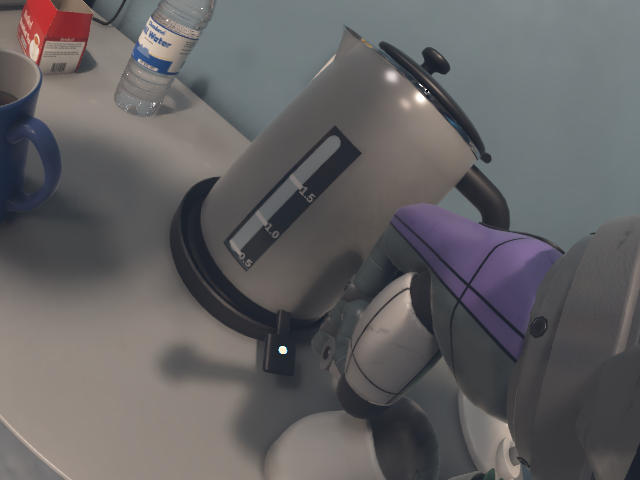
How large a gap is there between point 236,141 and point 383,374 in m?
0.407

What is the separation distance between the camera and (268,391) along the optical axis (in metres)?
0.215

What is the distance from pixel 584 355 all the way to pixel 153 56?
0.370 metres

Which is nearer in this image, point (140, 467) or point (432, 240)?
point (432, 240)

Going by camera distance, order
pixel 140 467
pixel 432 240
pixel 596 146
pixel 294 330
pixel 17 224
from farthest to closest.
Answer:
pixel 596 146
pixel 294 330
pixel 17 224
pixel 140 467
pixel 432 240

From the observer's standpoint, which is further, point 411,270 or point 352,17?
point 352,17

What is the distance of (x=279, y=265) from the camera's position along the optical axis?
203mm

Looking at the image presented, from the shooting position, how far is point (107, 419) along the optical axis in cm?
12.5

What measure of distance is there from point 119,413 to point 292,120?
0.210 meters

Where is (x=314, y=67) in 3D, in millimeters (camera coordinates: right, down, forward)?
(-8, -245, 394)

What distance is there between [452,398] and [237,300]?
0.352m

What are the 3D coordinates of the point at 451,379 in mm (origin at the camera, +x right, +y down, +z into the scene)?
(202, 214, 413)

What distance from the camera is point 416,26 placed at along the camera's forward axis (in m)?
0.336

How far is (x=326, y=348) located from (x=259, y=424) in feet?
0.342

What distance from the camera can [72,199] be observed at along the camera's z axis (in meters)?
0.189

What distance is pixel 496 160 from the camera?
396 mm

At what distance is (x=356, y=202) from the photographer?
17.9 centimetres

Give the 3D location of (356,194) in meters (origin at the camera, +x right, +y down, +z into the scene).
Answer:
(0.021, -0.026, 0.177)

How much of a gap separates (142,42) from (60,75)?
12.3cm

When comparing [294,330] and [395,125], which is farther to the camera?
[294,330]

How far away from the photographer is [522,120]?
14.10 inches

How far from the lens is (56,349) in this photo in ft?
0.415

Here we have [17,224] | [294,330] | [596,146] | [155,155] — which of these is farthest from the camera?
[596,146]
